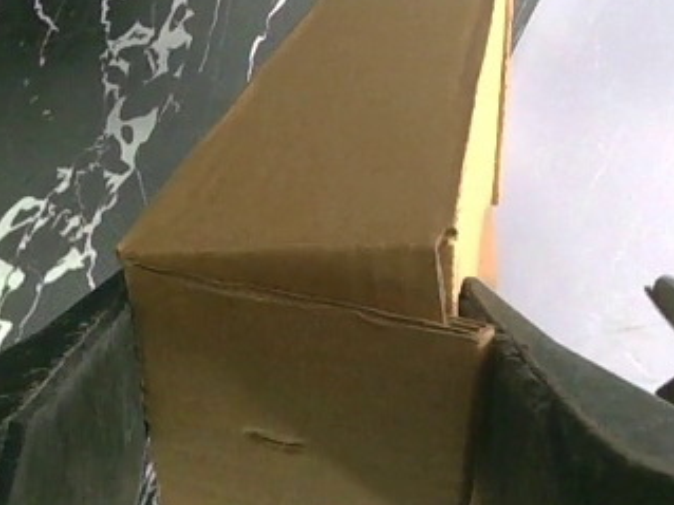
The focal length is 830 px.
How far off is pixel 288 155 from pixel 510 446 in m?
0.061

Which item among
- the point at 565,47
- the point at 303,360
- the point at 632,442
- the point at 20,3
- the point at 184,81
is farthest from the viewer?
the point at 565,47

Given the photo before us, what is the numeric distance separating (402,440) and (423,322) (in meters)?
0.020

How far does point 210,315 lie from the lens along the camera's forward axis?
0.120 metres

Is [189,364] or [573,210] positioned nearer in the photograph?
[189,364]

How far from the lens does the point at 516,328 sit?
0.113 m

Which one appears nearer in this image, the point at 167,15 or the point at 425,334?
the point at 425,334

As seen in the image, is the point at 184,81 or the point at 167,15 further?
the point at 184,81

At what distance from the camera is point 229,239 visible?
0.118 metres

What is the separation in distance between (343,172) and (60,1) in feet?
0.415

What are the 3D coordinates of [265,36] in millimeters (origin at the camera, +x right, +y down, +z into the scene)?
(-29, -86, 325)

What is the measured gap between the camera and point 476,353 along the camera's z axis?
113mm

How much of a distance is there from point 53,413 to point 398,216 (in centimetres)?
5.3

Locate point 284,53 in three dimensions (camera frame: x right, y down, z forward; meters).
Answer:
(-0.011, -0.043, 0.176)

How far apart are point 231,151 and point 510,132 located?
65.9cm

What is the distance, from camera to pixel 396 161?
0.131 meters

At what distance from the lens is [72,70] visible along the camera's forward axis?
0.236 metres

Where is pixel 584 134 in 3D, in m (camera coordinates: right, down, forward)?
(0.223, -0.107, 0.747)

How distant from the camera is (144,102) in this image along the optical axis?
27.6 centimetres

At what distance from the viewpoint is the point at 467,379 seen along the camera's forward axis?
0.379ft

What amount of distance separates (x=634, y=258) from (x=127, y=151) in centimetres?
57.0

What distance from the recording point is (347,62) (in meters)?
0.169

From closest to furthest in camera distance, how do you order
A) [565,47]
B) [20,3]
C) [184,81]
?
1. [20,3]
2. [184,81]
3. [565,47]
